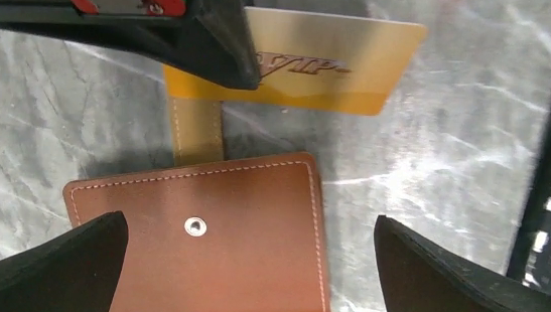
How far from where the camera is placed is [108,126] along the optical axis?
0.182 metres

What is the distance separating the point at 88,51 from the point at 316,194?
0.107m

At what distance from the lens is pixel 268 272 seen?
18.3 centimetres

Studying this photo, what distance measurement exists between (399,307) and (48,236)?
0.160 metres

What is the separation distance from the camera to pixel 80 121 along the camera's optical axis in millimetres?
181

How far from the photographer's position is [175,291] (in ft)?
0.611

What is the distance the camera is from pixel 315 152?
7.28 inches

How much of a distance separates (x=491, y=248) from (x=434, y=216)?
0.106ft

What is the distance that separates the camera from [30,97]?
7.00 inches

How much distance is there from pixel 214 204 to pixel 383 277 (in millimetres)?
72

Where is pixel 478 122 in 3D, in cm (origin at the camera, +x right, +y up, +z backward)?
(8.4, 1.4, -18.1)

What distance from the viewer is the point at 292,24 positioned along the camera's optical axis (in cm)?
13.4

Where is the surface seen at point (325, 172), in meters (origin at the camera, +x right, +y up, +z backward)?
(0.022, -0.007, -0.188)

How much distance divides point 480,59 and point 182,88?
118mm

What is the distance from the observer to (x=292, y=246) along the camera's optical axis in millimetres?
180

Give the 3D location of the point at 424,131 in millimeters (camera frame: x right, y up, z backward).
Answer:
(62, 10, -182)

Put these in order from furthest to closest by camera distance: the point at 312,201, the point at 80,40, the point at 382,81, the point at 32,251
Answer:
1. the point at 312,201
2. the point at 382,81
3. the point at 80,40
4. the point at 32,251

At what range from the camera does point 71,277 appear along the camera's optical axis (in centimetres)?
10.6

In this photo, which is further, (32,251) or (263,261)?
(263,261)

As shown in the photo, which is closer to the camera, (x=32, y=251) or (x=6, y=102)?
(x=32, y=251)

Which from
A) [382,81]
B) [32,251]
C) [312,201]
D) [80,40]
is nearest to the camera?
[32,251]

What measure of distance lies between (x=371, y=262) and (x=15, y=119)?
0.553 ft
